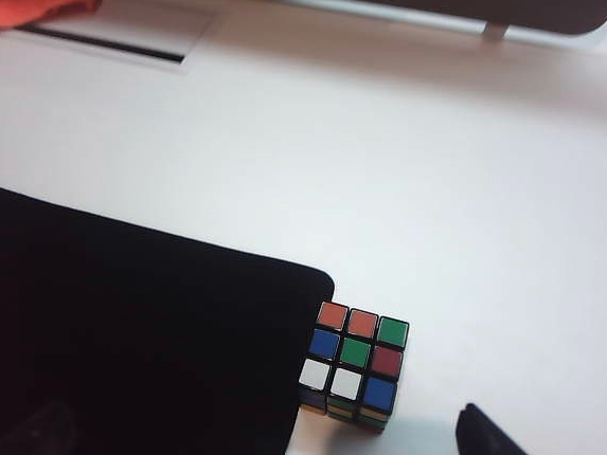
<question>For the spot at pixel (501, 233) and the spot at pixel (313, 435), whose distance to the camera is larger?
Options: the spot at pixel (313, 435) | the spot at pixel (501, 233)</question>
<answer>the spot at pixel (501, 233)</answer>
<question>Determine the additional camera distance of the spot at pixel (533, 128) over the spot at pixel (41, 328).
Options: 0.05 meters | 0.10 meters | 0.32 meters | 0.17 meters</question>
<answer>0.10 meters</answer>
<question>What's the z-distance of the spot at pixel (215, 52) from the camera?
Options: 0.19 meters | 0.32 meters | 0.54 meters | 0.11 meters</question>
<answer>0.54 meters</answer>
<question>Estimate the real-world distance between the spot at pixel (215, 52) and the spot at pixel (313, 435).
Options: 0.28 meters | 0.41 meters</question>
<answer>0.41 meters</answer>
